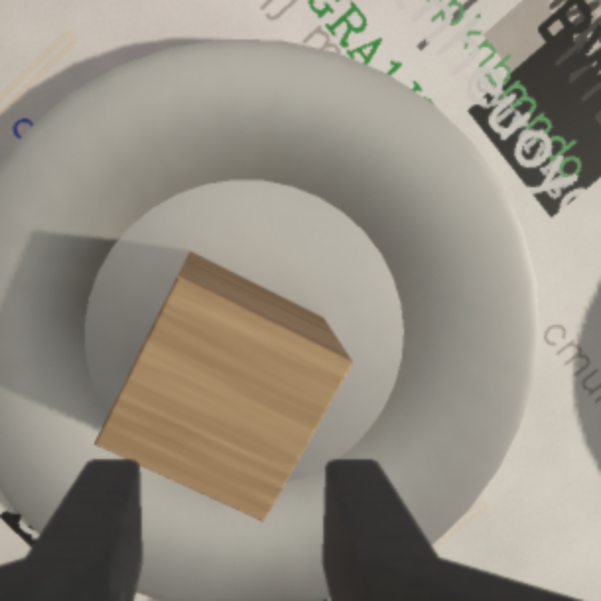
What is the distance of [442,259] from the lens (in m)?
0.20

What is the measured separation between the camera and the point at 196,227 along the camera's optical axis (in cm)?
19.1

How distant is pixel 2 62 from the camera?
0.18 metres

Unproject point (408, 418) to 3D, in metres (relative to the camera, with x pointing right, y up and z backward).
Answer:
(0.036, -0.040, -0.210)

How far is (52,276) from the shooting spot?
184 millimetres

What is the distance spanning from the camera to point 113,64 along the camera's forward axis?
181 millimetres

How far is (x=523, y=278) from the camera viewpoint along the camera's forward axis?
197 mm

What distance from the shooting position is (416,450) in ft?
0.69

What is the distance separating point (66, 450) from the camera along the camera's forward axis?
0.20 metres

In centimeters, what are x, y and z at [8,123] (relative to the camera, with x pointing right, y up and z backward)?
(-9.3, 5.7, -18.1)
